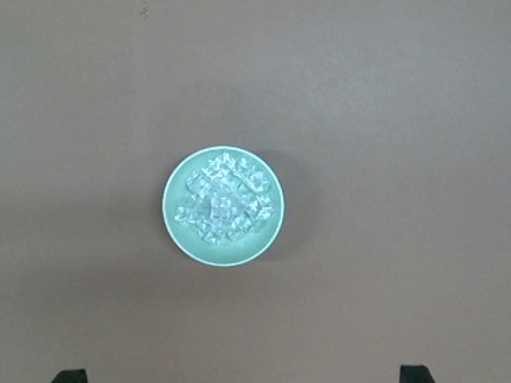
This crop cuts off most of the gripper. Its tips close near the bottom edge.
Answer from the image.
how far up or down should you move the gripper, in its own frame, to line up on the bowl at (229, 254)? 0.071m down.
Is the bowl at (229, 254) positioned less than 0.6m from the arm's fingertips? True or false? True.
